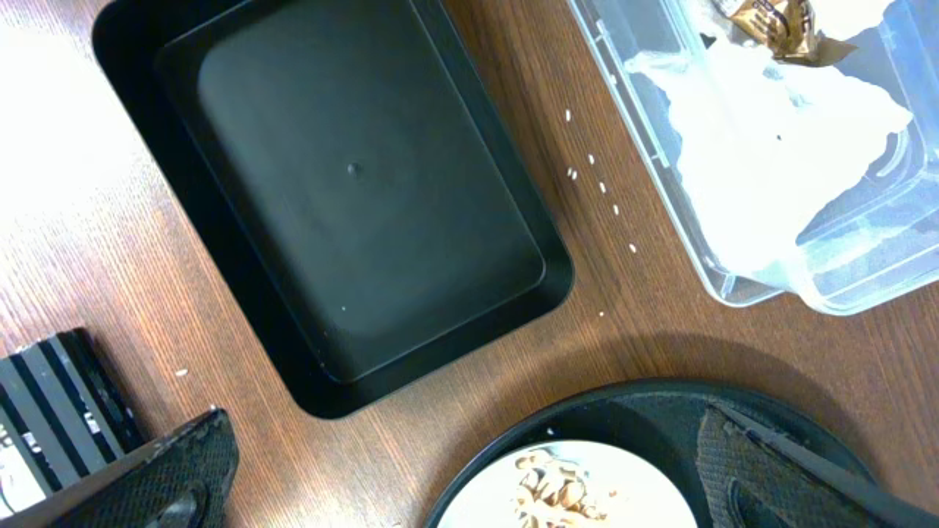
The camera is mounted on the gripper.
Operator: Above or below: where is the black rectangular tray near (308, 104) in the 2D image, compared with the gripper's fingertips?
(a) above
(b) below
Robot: a
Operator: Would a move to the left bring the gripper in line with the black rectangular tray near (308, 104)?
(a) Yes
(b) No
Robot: a
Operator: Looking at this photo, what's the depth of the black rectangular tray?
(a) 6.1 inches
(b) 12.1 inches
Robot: b
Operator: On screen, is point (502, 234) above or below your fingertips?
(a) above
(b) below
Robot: a
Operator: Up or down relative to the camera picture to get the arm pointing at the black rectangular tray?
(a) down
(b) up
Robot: b
